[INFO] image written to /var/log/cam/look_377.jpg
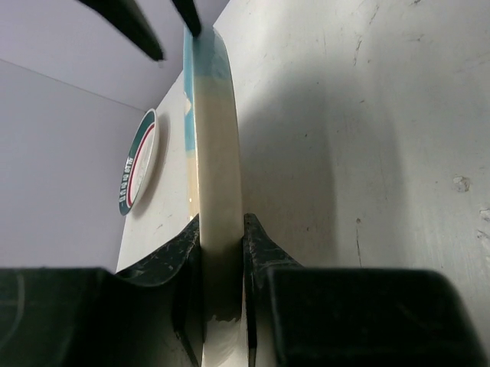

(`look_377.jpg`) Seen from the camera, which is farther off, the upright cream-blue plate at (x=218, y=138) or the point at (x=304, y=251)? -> The point at (x=304, y=251)
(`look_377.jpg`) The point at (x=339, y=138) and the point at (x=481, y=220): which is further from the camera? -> The point at (x=339, y=138)
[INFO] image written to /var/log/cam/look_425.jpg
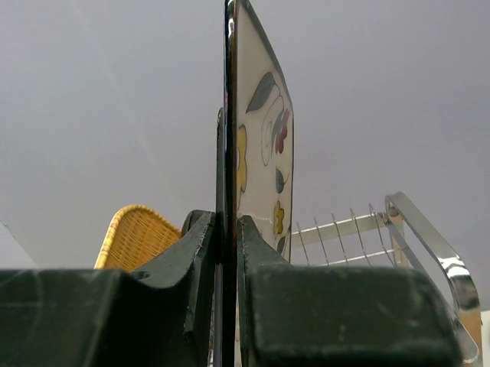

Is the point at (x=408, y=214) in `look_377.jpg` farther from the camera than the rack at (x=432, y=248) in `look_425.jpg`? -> No
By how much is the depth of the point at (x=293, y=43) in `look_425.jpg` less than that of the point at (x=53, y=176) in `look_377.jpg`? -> 118 millimeters
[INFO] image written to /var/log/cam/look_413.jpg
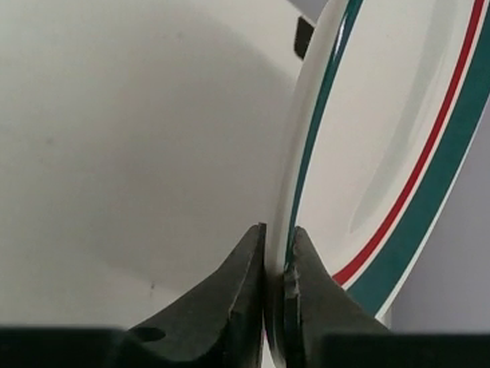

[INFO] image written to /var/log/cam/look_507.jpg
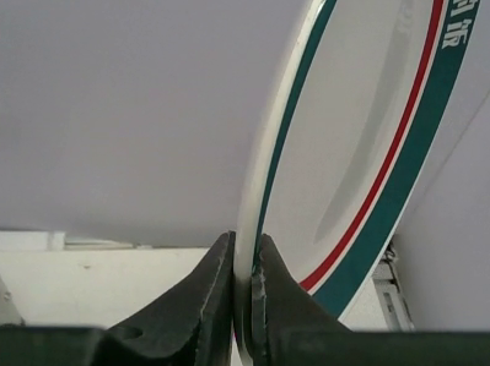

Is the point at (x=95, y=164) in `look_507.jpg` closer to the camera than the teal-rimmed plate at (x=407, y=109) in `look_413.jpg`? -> No
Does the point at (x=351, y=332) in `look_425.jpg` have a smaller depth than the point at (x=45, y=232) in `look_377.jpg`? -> Yes
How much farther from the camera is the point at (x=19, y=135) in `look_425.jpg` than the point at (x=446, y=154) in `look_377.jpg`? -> 442 millimeters
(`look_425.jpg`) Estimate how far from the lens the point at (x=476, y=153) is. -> 521 millimeters
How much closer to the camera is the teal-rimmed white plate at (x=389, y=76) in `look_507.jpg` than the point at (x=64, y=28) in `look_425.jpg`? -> 277 millimeters
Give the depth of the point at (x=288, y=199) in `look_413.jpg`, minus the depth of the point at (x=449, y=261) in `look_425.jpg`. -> -187 millimeters
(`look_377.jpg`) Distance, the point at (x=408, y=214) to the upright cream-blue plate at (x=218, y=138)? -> 90 millimeters
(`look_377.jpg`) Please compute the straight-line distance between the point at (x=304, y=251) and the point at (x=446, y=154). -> 89 millimeters
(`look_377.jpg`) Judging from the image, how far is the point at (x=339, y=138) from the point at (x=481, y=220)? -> 84 millimeters
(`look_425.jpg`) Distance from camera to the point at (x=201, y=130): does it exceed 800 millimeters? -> No
